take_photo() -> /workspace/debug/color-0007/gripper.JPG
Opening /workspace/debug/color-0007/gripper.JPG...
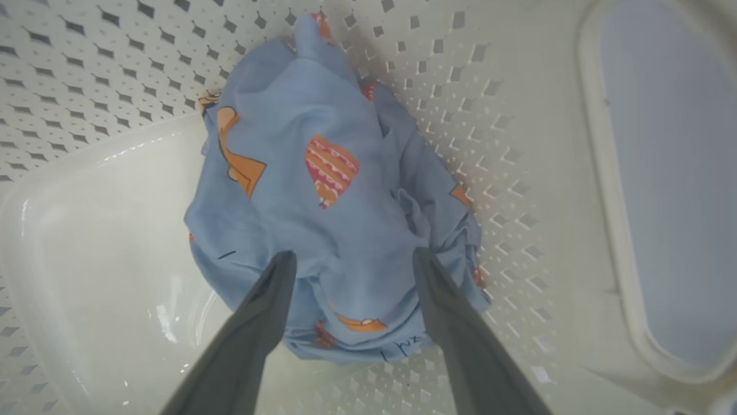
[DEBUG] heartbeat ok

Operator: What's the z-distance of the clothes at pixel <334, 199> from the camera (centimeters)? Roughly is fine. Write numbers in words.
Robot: Ten centimetres
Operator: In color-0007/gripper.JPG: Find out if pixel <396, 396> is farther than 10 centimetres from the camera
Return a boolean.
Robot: True
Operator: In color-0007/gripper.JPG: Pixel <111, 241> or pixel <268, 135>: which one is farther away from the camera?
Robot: Pixel <111, 241>
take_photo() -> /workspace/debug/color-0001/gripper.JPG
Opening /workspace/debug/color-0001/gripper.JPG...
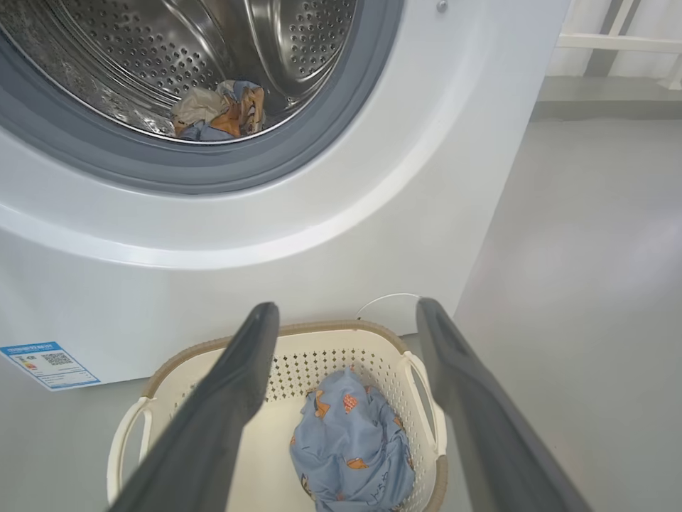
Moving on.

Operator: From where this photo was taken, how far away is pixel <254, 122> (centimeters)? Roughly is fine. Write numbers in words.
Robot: Forty-nine centimetres
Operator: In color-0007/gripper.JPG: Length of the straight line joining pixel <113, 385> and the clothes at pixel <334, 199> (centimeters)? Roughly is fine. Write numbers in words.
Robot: Nineteen centimetres
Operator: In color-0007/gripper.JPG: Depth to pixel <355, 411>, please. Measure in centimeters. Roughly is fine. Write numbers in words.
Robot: Sixteen centimetres
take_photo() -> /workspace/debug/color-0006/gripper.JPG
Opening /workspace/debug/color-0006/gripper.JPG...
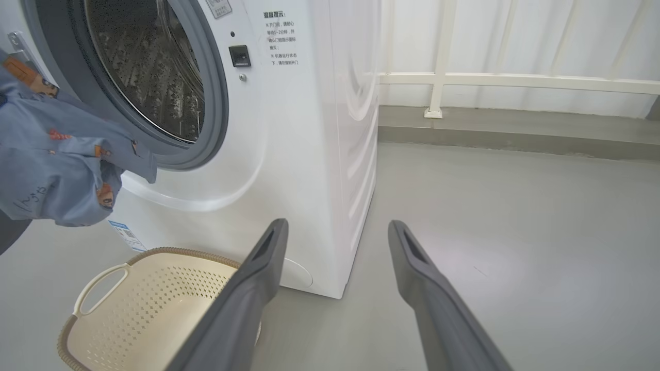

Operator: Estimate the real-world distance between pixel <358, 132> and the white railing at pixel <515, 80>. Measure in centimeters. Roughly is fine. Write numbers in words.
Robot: Seventy-eight centimetres
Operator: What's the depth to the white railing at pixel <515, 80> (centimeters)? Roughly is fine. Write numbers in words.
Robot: Eighty-six centimetres
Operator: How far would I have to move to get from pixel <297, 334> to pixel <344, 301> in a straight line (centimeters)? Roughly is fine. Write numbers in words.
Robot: Eleven centimetres
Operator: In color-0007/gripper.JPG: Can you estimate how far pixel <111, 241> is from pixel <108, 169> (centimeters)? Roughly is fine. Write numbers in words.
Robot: Four centimetres
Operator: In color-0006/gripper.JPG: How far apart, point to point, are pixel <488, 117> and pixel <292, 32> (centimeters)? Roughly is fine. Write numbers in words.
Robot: One hundred two centimetres
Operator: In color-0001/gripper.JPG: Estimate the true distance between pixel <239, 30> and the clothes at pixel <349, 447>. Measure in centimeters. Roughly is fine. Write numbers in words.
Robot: Fifty-seven centimetres
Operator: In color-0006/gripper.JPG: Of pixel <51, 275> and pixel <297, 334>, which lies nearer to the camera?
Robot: Pixel <297, 334>
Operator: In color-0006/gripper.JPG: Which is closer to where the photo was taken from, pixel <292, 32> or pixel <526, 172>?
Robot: Pixel <292, 32>
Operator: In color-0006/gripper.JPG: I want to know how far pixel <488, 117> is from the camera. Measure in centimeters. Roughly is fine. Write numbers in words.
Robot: Ninety-nine centimetres
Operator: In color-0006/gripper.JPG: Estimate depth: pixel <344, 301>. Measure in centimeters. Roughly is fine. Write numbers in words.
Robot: Fifty-one centimetres
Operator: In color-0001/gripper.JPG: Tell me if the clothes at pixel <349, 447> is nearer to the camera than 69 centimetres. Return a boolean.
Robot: True
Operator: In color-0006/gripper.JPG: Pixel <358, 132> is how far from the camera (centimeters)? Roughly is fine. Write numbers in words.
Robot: Forty-four centimetres
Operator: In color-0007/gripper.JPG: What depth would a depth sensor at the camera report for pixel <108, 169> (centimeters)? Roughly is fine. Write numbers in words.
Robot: Fifteen centimetres
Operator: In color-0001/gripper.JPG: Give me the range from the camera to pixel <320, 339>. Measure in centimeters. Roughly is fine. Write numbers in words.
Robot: Forty-two centimetres
